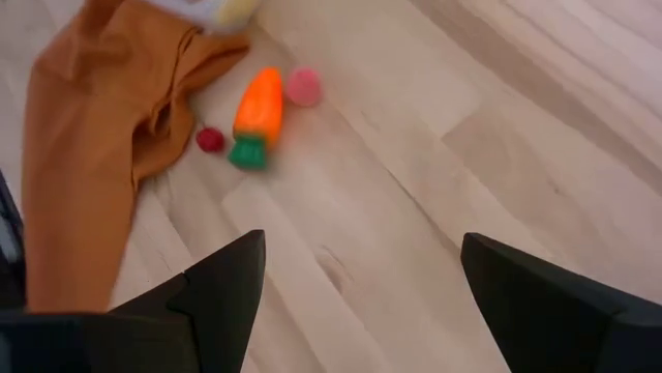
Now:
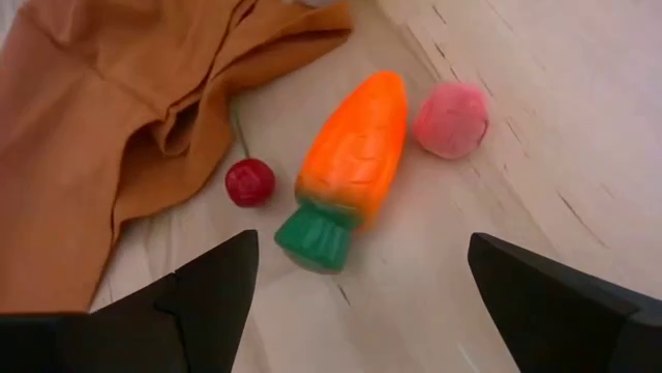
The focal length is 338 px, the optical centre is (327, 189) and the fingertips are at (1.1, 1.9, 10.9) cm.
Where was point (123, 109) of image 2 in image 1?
[124, 114]
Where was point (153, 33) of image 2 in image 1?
[129, 66]
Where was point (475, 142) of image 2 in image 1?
[315, 95]
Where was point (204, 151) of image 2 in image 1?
[179, 130]
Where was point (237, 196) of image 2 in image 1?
[204, 147]
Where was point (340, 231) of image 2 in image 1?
[259, 148]
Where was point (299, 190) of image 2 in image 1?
[234, 133]
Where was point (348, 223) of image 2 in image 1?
[262, 143]
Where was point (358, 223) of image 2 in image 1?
[267, 142]
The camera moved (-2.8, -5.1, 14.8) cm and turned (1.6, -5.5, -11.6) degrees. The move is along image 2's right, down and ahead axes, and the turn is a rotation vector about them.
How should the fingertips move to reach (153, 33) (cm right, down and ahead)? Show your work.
Match in image 1: (129, 66)
Lens distortion: small
With the camera's turn undone = (129, 66) rotated by (-1.6, 5.5, 11.6) degrees = (198, 50)
Shift in x = 198 - 153 = 45 px
Pixels from centre = 198 - 327 = -129 px
Depth = (focal length * move right - pixels from centre * move ahead) / shift = (338 * (-2.8) - (-129) * 14.8) / 45 = (-946.4 - (-1909.2)) / 45 = 962.8 / 45 = 21.4 cm
Right of the camera = (x - centre x) * depth / focal length = (153 - 327) * 21.4 / 338 = -11.0 cm
Down from the camera = (y - centre y) * depth / focal length = (33 - 189) * 21.4 / 338 = -9.9 cm
Offset = (right, down, depth) - fingertips = (-11.0, -9.9, 21.4) - (1.1, 1.9, 10.9) = (-12.1, -11.8, 10.5) cm
Is that point where the fingertips would close? no
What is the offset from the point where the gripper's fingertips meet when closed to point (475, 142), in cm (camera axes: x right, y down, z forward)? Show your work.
Match in image 1: (315, 95)
Lens distortion: small
With the camera's turn undone = (315, 95) rotated by (-1.6, 5.5, 11.6) degrees = (365, 107)
Shift in x = 365 - 475 = -110 px
Pixels from centre = 365 - 327 = 38 px
Depth = (focal length * move right - pixels from centre * move ahead) / shift = (338 * (-2.8) - 38 * 14.8) / (-110) = (-946.4 - 562.4) / (-110) = -1508.8 / (-110) = 13.7 cm
Right of the camera = (x - centre x) * depth / focal length = (475 - 327) * 13.7 / 338 = 6.0 cm
Down from the camera = (y - centre y) * depth / focal length = (142 - 189) * 13.7 / 338 = -1.9 cm
Offset = (right, down, depth) - fingertips = (6.0, -1.9, 13.7) - (1.1, 1.9, 10.9) = (4.9, -3.8, 2.8) cm
Is that point where the fingertips would close? no
